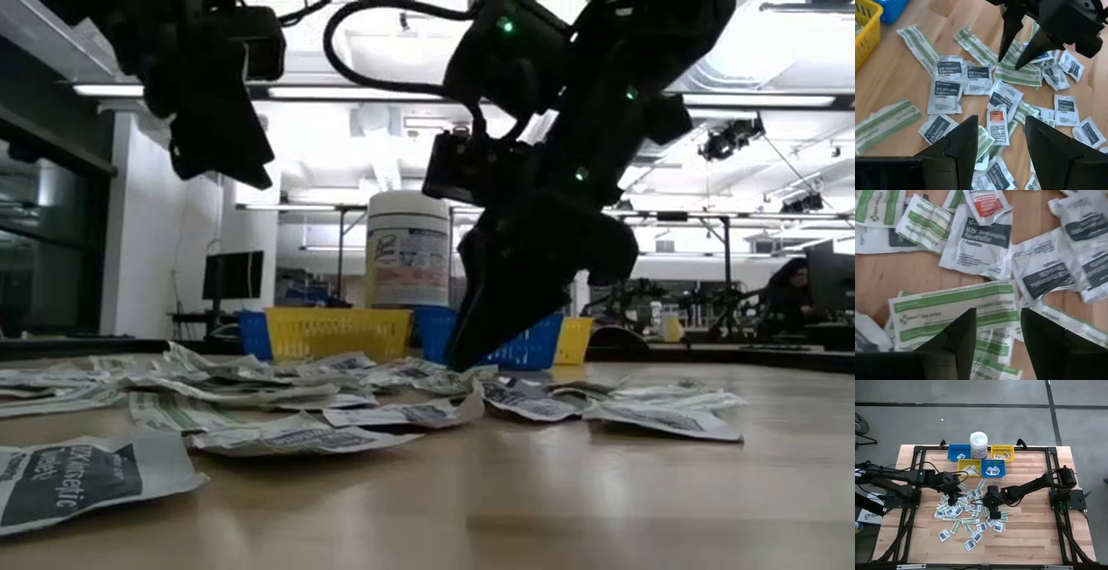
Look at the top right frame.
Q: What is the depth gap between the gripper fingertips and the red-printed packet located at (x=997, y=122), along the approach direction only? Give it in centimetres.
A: 13.1 cm more.
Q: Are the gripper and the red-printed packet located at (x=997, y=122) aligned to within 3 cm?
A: No.
